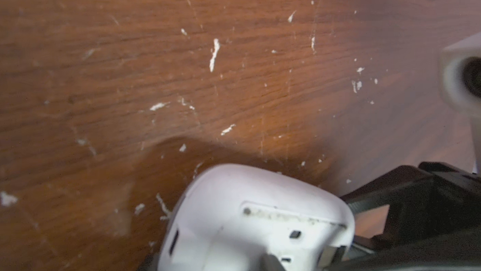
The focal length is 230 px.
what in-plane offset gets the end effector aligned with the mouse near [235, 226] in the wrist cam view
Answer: 10 mm to the right / 16 mm up
